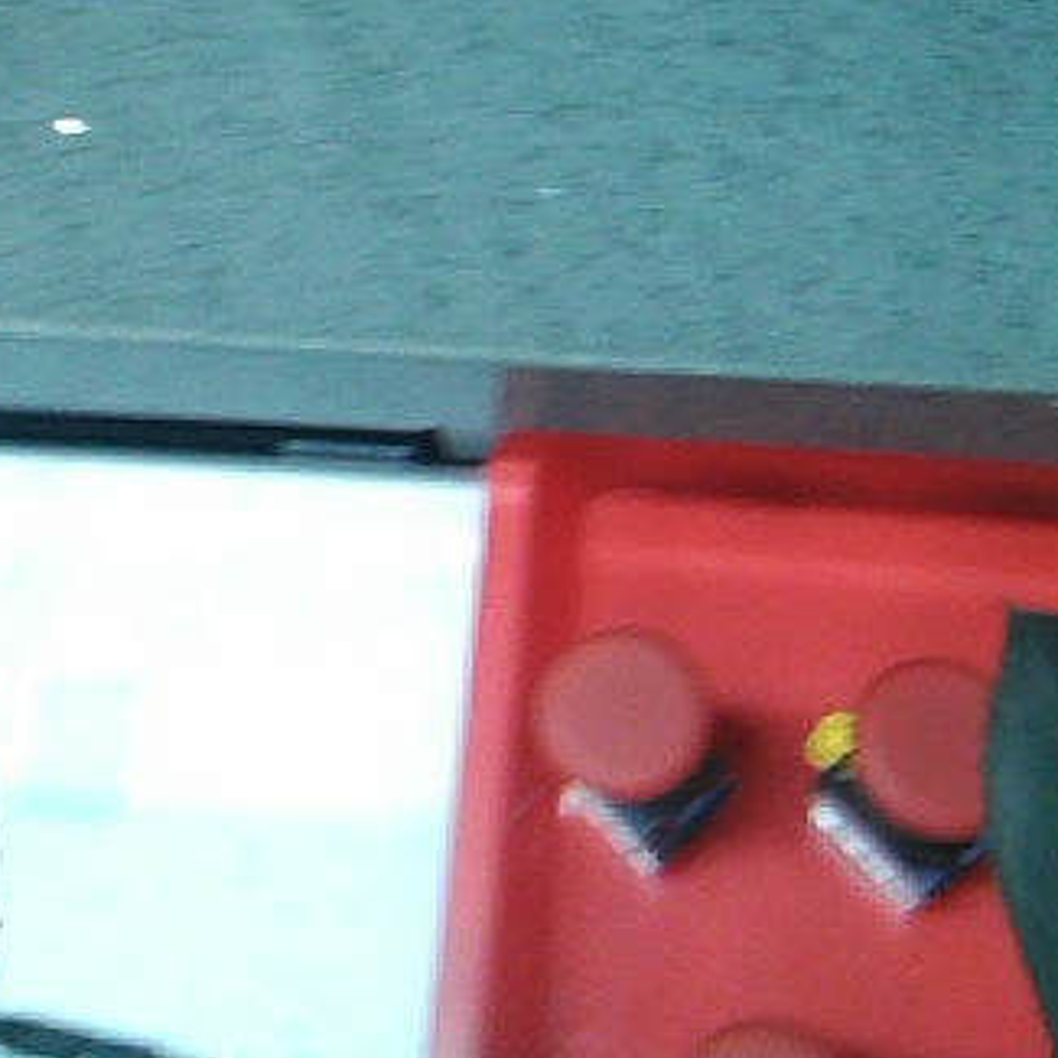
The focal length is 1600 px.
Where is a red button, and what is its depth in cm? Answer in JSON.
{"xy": [623, 711], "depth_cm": 34.9}
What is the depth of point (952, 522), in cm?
43.8
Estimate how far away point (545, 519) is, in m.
0.429
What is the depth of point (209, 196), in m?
0.410
